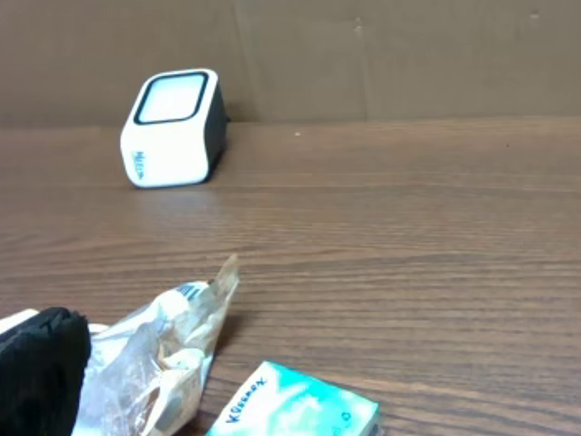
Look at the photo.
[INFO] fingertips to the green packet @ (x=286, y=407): 19.9 centimetres
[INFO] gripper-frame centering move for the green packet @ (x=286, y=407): left by 3.7 centimetres, down by 15.9 centimetres
